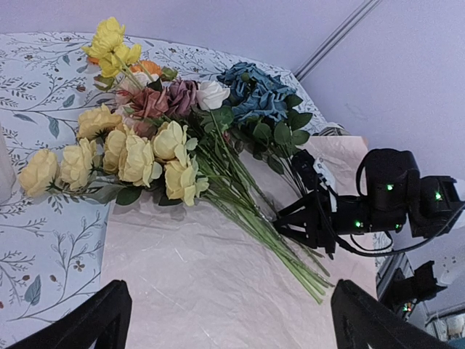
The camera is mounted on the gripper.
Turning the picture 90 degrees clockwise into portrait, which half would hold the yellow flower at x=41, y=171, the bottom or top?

Top.

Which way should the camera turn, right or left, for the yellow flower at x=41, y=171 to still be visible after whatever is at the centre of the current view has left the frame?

Left.

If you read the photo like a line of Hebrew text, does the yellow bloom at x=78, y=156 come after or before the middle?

After.

